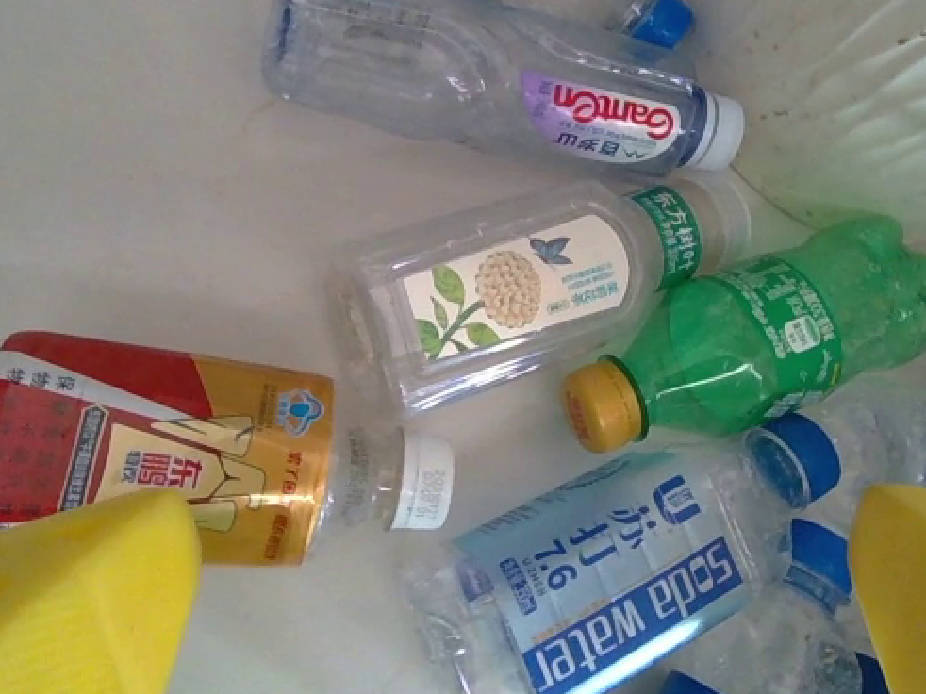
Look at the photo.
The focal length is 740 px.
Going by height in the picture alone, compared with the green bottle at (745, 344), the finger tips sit lower.
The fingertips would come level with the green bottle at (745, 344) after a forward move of 5.7 inches.
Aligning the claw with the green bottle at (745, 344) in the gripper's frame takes 3.1 inches to the right and 2.6 inches down.
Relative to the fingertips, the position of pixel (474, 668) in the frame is lower.
